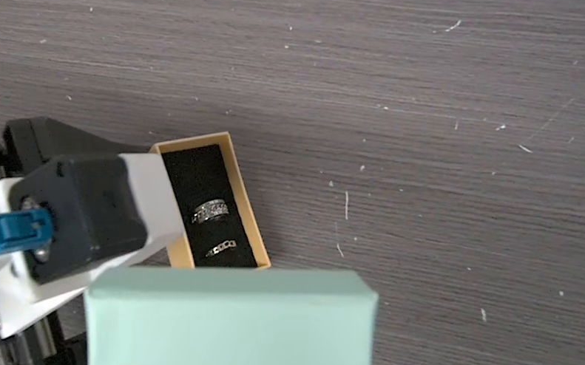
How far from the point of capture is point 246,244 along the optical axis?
0.27 metres

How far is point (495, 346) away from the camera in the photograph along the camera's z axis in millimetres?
276

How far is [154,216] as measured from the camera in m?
0.17

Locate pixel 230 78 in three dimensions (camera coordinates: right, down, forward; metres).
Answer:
(-0.045, -0.066, 0.342)

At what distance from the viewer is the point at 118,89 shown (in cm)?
34.5

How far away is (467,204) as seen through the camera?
0.30m

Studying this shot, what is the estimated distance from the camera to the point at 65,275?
0.16m

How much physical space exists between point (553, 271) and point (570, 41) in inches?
5.47

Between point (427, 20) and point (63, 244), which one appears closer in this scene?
point (63, 244)

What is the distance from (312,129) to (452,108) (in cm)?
8.7

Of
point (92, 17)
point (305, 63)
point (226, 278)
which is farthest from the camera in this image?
point (92, 17)

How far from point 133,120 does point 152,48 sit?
0.06m

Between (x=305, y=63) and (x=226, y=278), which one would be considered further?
(x=305, y=63)

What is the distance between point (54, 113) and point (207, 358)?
31.6cm

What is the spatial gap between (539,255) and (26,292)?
0.856ft

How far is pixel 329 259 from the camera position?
0.30 metres

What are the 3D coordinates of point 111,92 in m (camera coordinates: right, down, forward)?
(-0.132, -0.060, 0.345)

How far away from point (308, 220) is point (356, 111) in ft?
0.25

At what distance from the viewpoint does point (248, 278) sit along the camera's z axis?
3.44 inches

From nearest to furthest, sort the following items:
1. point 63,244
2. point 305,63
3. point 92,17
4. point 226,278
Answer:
1. point 226,278
2. point 63,244
3. point 305,63
4. point 92,17

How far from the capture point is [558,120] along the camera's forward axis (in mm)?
316

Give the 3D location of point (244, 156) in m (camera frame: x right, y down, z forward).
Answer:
(-0.034, -0.015, 0.322)
